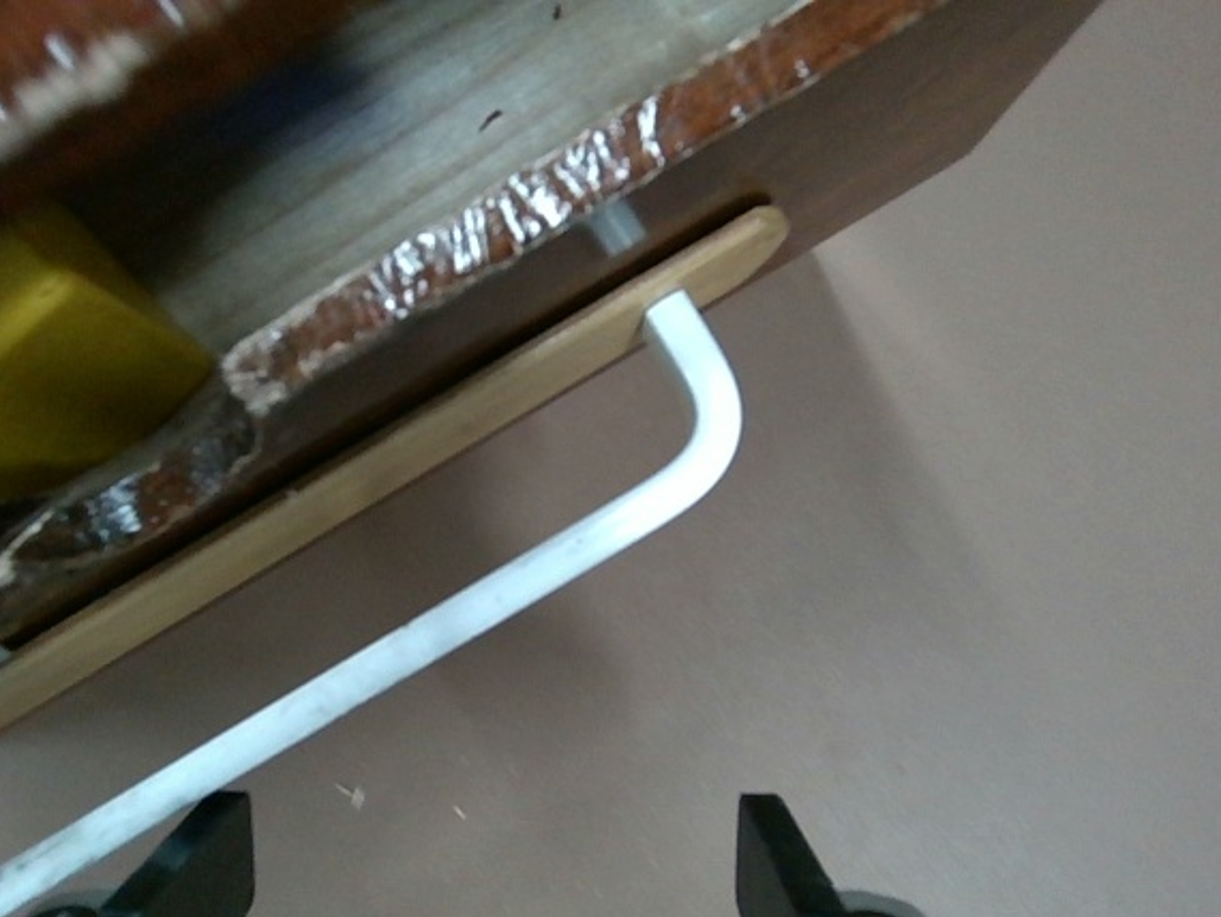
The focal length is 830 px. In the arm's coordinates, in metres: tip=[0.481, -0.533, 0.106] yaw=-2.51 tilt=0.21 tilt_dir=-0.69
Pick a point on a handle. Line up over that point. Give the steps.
Handle: at (493, 600)
Spot straight below the gripper: (533, 748)
Error right in the picture: about 0.005 m (measured in the arm's xy plane; from this camera angle, the point appears left of the landing spot)
Error up in the picture: about 0.046 m
Picture right, in the arm's axes = (cos(yaw), sin(yaw)) = (cos(-2.51), sin(-2.51)) = (-0.807, -0.590)
Picture up, in the arm's axes = (-sin(yaw), cos(yaw)) = (0.590, -0.807)
Move = error right * picture right + error up * picture up = 0.005 * (-0.807, -0.590) + 0.046 * (0.590, -0.807) = (0.023, -0.040) m
Goal = tip + move = (0.481, -0.533) + (0.023, -0.040) = (0.504, -0.573) m
Length of the move = sqrt(0.023^2 + (-0.040)^2) = 0.046 m
Lined up before the move (within 0.02 m)? 0.046 >= 0.02, so no
